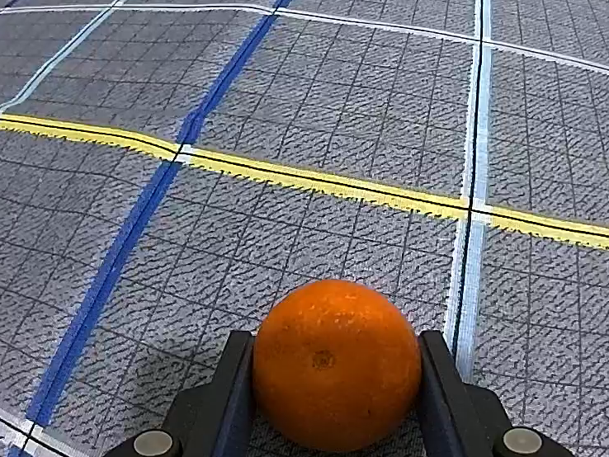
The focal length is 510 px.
The estimated depth of the orange at (337, 365) from the camera is 4 inches.
